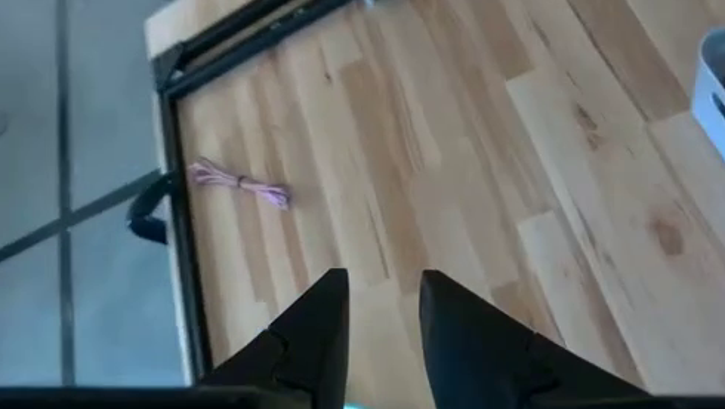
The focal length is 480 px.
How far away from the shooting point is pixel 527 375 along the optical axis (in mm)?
62

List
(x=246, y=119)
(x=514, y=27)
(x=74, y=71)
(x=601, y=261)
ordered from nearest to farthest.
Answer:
(x=601, y=261) < (x=514, y=27) < (x=246, y=119) < (x=74, y=71)

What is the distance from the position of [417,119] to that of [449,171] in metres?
0.073

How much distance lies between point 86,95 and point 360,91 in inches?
88.56

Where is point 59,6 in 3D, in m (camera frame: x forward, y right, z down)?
(2.666, -1.723, -1.125)

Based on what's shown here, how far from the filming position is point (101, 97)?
89.23 inches

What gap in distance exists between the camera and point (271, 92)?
2.074 ft

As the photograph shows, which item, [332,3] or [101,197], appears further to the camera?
[101,197]

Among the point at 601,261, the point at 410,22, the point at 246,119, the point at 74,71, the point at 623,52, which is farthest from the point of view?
the point at 74,71

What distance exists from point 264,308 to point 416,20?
382mm

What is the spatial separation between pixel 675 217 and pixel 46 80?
2.946 m

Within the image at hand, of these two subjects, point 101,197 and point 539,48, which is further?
point 101,197

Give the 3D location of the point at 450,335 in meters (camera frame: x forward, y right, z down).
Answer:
(0.081, 0.015, 0.022)

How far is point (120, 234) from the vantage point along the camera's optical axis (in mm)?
1936

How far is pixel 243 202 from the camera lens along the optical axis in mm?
596

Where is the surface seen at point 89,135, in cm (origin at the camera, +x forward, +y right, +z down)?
(221.3, -129.2, -32.5)

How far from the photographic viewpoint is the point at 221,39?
0.685 metres

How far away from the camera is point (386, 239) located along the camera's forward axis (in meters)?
0.507

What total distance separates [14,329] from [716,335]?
2.488m

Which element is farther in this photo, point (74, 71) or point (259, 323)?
point (74, 71)

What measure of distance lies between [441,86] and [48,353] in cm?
208.0

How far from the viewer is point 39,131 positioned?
7.849 ft

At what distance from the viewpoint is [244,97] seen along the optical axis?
64.9 centimetres
